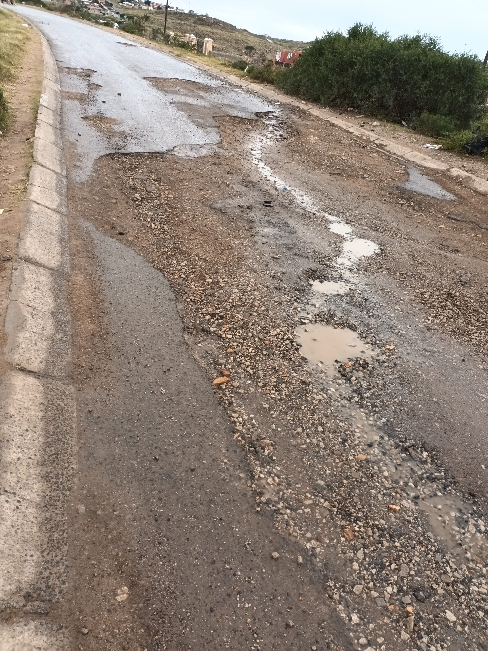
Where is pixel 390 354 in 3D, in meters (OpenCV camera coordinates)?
(1.27, 0.25, 3.71)

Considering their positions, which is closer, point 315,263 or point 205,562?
point 205,562

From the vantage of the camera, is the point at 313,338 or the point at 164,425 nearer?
the point at 164,425

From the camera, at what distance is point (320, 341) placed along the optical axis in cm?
379

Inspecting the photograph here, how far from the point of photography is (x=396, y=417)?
3.12 m

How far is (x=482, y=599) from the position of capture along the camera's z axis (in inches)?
84.4

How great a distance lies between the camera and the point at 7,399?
8.52 feet

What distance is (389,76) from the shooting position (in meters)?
12.9

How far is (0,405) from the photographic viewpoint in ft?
8.37

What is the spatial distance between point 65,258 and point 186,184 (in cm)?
280

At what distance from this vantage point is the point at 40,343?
3.12 metres

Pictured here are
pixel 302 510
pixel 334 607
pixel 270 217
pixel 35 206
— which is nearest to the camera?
pixel 334 607

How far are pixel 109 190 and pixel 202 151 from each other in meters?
2.66

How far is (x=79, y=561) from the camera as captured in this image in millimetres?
2062

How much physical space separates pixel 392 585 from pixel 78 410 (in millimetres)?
2105

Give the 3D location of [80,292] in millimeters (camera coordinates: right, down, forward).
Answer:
(-1497, -303, 3906)

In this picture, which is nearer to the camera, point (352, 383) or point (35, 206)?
point (352, 383)

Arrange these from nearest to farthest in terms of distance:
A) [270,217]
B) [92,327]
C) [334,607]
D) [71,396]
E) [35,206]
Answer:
[334,607]
[71,396]
[92,327]
[35,206]
[270,217]

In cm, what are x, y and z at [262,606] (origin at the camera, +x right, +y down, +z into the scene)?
(9, 132, 201)

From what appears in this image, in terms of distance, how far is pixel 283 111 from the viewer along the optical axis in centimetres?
1257

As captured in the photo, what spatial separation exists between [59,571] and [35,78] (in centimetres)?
1167

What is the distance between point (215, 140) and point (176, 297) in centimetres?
578

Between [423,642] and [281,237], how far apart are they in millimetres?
4322
